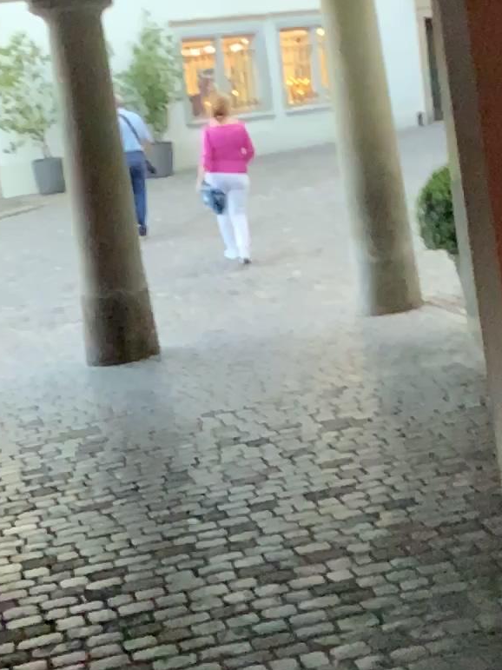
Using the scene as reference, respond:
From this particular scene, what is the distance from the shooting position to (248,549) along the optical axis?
14.4ft

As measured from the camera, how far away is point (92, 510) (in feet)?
16.5

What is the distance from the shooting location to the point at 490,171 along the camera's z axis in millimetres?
2514

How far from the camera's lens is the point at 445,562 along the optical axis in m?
4.05
